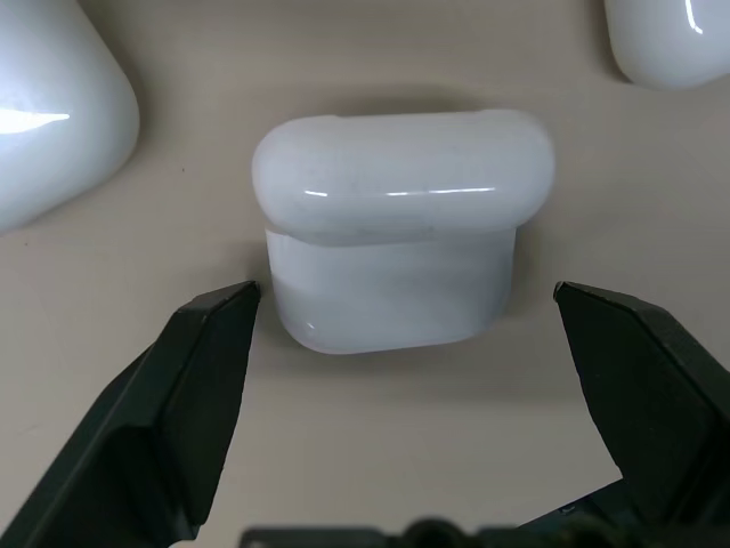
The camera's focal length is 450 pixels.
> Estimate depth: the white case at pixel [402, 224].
7.1 cm
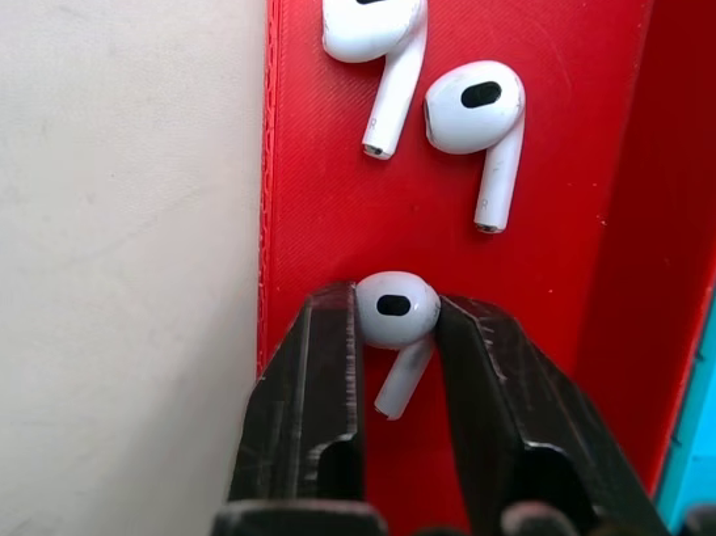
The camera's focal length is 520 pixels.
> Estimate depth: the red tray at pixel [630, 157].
9.7 cm
